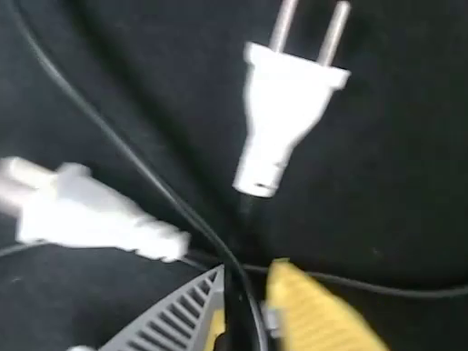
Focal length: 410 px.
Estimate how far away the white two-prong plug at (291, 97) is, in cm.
9.6
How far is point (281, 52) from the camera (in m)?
0.095
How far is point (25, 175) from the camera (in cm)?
10.3
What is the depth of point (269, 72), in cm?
9.5
